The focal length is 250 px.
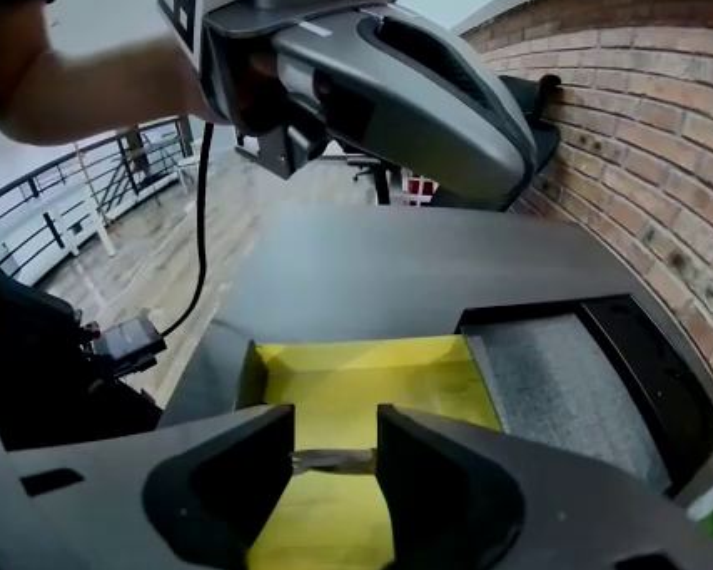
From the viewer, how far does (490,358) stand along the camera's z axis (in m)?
0.197

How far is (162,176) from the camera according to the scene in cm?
314.3

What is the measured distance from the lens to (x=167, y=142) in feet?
9.602

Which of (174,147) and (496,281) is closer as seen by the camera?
(496,281)

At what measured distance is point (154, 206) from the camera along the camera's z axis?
2679 mm

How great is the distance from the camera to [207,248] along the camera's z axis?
72.70 inches

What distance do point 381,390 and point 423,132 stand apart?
0.216 m

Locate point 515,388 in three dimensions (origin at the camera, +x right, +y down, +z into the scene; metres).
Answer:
(0.126, 0.081, 0.175)

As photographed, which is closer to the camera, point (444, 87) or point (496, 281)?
point (444, 87)

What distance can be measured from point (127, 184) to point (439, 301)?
4.460 m

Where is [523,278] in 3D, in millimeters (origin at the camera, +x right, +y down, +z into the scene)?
(280, -11, 386)

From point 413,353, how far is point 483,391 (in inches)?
3.23

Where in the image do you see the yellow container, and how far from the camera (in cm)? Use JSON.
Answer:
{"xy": [368, 373], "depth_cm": 24.7}

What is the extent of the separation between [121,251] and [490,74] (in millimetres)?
2945

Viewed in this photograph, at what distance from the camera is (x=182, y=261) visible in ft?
5.593

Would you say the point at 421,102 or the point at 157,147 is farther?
the point at 157,147

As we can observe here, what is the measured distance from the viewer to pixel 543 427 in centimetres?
15.0

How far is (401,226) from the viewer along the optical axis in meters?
0.502

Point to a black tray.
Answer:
[585,373]
